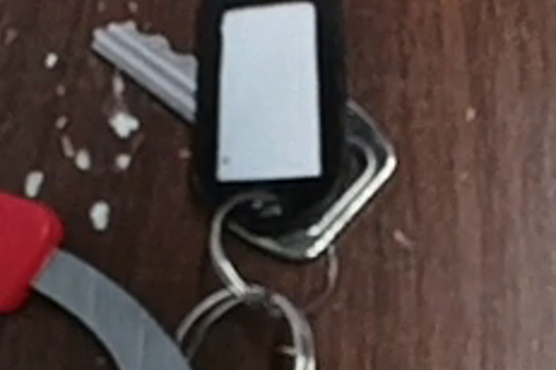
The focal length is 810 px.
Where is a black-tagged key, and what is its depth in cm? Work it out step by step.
Pixel: (270, 10)
Edge pixels: (198, 92), (345, 92)
Size in the image = 345 − 198 = 147 px
Physical size ≈ 2.2 cm
Distance = focal length × physical size / size in the image = 810 × 2.2 / 147 = 12.1 cm
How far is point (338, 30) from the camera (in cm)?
11.5
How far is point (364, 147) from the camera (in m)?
0.11
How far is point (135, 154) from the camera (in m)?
0.12
